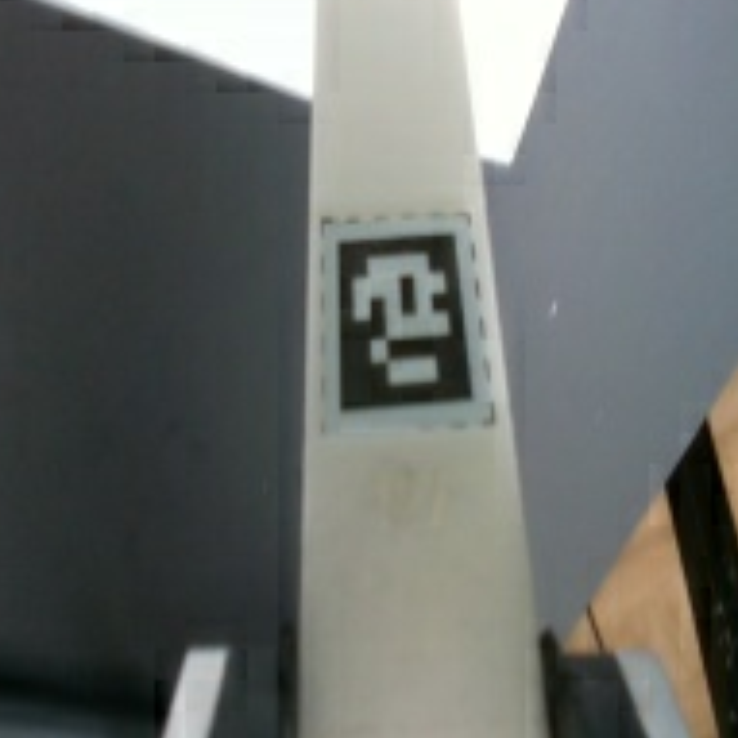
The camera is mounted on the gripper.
Question: What is the depth value of the spot at (593,218) in centimetres? A rough figure will do.
Answer: 26 cm.

Question: delta depth the spot at (179,291) vs the spot at (670,90) in centimetres? A rough figure will do.
Answer: 4 cm.

Question: Can you estimate how far the spot at (179,291) is from the spot at (113,635) in centimetres? A rough figure will do.
Answer: 21 cm.

Question: Which is closer to the camera if you compare the spot at (113,635) and the spot at (596,438)?
Answer: The spot at (596,438).

